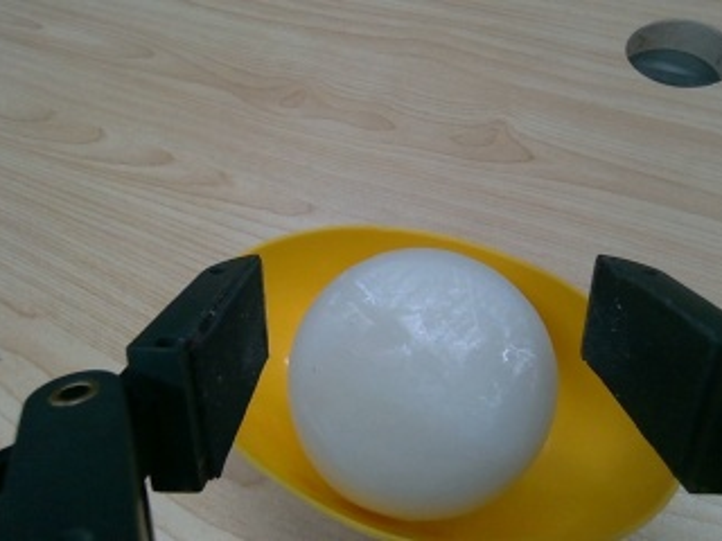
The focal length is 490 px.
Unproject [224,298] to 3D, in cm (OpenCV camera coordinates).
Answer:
(-2.3, 0.5, 8.3)

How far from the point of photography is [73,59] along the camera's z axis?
30.9 cm

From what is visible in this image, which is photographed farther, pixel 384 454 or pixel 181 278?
pixel 181 278

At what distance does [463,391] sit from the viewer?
108 mm

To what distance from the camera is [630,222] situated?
0.633ft

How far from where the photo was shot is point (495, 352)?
0.111m

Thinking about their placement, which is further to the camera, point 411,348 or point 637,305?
point 411,348

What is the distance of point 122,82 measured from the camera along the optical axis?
29.0 cm

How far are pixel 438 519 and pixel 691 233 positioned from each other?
152 millimetres

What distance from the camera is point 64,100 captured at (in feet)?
0.950

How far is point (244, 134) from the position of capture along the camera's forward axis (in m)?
0.252

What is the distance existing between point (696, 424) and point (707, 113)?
0.203 metres

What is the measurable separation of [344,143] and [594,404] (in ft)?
0.539

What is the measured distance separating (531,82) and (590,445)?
184 mm

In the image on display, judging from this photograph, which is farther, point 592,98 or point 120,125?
point 120,125

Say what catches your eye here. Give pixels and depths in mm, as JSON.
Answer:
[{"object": "glossy white ball", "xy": [420, 384], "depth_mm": 109}, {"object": "shallow yellow bowl", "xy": [587, 474], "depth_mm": 116}]

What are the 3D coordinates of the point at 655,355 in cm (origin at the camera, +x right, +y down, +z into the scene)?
(4.8, 1.4, 7.8)

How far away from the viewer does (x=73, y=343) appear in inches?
8.15
